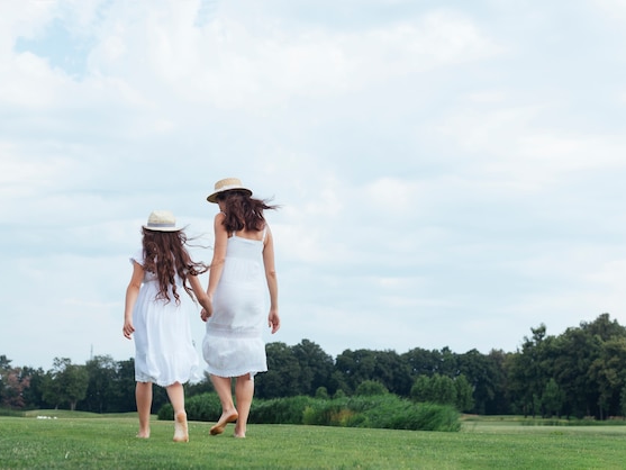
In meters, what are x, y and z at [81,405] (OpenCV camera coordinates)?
(-19.73, 14.51, 72.22)

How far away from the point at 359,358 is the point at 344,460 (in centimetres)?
6752

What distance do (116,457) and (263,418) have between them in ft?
45.2

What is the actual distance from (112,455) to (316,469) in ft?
6.45

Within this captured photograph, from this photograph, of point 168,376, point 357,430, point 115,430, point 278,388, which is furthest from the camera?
point 278,388

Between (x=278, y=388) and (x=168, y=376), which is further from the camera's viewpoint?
(x=278, y=388)

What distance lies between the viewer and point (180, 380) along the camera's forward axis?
371 inches

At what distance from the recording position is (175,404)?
921cm

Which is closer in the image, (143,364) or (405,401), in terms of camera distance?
(143,364)

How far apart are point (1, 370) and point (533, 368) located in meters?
47.8

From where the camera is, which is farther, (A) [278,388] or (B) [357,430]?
(A) [278,388]

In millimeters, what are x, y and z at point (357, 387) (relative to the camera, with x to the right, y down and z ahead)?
(3415, 11575, 64516)

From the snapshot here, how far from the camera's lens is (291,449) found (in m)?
8.83

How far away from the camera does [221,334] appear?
987 cm

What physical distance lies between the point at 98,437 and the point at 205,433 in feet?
5.23

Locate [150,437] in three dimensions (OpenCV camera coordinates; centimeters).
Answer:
(-188, 234, 976)

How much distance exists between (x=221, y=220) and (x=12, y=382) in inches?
2837

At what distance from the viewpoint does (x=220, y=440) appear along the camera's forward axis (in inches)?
376

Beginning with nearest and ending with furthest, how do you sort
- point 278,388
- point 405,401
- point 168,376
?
point 168,376 → point 405,401 → point 278,388

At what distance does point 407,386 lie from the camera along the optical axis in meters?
77.9

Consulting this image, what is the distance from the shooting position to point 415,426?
57.9 feet

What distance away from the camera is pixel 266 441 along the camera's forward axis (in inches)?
379

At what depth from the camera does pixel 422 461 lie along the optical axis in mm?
8443
